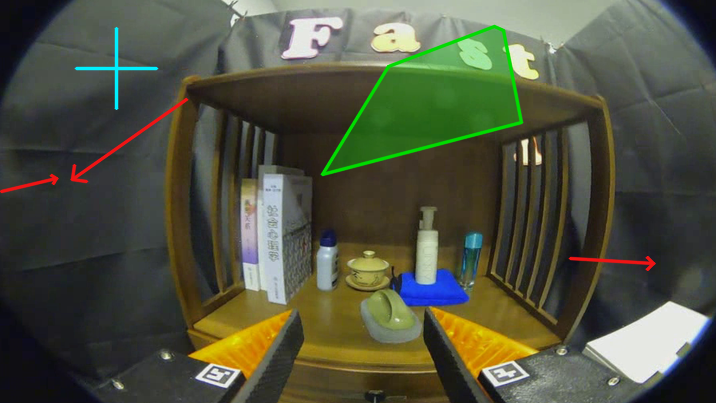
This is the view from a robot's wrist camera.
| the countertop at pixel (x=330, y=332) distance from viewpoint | 0.33 metres |
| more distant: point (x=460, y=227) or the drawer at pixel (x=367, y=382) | point (x=460, y=227) |
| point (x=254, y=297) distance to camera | 0.42 metres |
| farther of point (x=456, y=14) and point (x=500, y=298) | point (x=456, y=14) |
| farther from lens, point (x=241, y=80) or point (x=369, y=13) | point (x=369, y=13) |
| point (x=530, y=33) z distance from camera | 0.94 metres |
